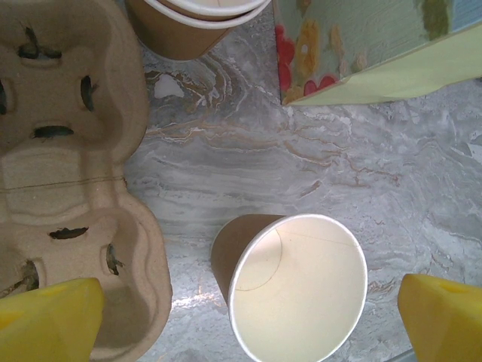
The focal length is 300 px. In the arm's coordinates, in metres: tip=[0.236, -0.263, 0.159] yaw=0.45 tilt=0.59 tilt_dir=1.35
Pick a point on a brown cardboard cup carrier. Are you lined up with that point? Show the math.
Brown cardboard cup carrier: pixel (74, 107)
Going straight down, the gripper lands at: (176, 228)
Error right in the image ≈ -0.067 m
Error up in the image ≈ 0.084 m
Image right, in the arm's axes = (cos(yaw), sin(yaw)) = (cos(0.45), sin(0.45)) = (0.900, 0.435)
Image up, in the arm's axes = (-sin(yaw), cos(yaw)) = (-0.435, 0.900)
Move = error right * image right + error up * image up = -0.067 * (0.900, 0.435) + 0.084 * (-0.435, 0.900) = (-0.097, 0.046) m
Goal = tip + move = (0.236, -0.263) + (-0.097, 0.046) = (0.139, -0.217) m
Distance to move = sqrt((-0.097)^2 + 0.046^2) = 0.107 m
Lined up (within 0.02 m)? 0.107 >= 0.02, so no
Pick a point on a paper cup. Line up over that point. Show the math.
Paper cup: pixel (290, 273)
Going straight down, the gripper lands at: (176, 228)
Error right in the image ≈ 0.086 m
Error up in the image ≈ -0.037 m
Image right, in the arm's axes = (cos(yaw), sin(yaw)) = (cos(0.45), sin(0.45)) = (0.900, 0.435)
Image up, in the arm's axes = (-sin(yaw), cos(yaw)) = (-0.435, 0.900)
Move = error right * image right + error up * image up = 0.086 * (0.900, 0.435) + (-0.037) * (-0.435, 0.900) = (0.093, 0.004) m
Goal = tip + move = (0.236, -0.263) + (0.093, 0.004) = (0.329, -0.259) m
Distance to move = sqrt(0.093^2 + 0.004^2) = 0.093 m
Lined up before moving (within 0.02 m)? 0.093 >= 0.02, so no
